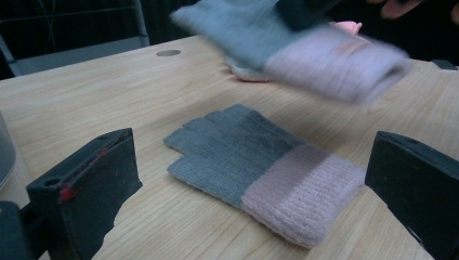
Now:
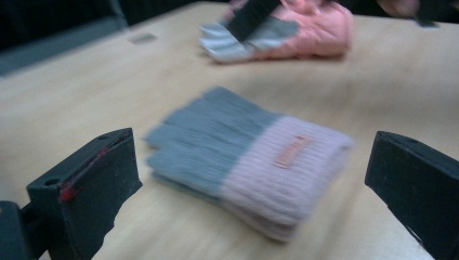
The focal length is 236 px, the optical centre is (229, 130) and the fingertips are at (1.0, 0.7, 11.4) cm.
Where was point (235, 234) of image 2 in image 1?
[254, 236]
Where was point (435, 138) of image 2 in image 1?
out of view
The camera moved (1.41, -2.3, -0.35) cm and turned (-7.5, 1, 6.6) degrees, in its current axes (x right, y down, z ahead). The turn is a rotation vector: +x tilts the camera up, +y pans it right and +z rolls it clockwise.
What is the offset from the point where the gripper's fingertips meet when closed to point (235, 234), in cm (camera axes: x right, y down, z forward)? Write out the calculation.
Match in image 1: (254, 236)
Lens distortion: small
With the camera's turn undone = (254, 236) rotated by (7.5, -1, -6.6) degrees = (258, 198)
Shift in y = 198 - 234 = -36 px
Pixels from centre = 198 - 130 = 68 px
Depth = (focal length * move down - pixels from centre * move ahead) / shift = (236 * (-2.3) - 68 * (-0.35)) / (-36) = (-542.8 - (-23.8)) / (-36) = -519 / (-36) = 14.4 cm
Right of the camera = (x - centre x) * depth / focal length = (235 - 229) * 14.4 / 236 = 0.4 cm
Down from the camera = (y - centre y) * depth / focal length = (234 - 130) * 14.4 / 236 = 6.3 cm
Offset = (right, down, depth) - fingertips = (0.4, 6.3, 14.4) - (1.0, 0.7, 11.4) = (-0.6, 5.6, 3.0) cm
Would the fingertips close on that exact spot? no
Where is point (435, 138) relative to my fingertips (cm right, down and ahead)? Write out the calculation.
Match in image 1: out of view, so can't triangulate
Depth by eye ~ 18.8 cm
Right of the camera ~ 16.6 cm
Down from the camera ~ 0.6 cm
Offset = (right, down, depth) - fingertips = (16.6, 0.6, 18.8) - (1.0, 0.7, 11.4) = (15.6, -0.1, 7.4) cm
Would the fingertips close on that exact spot? no
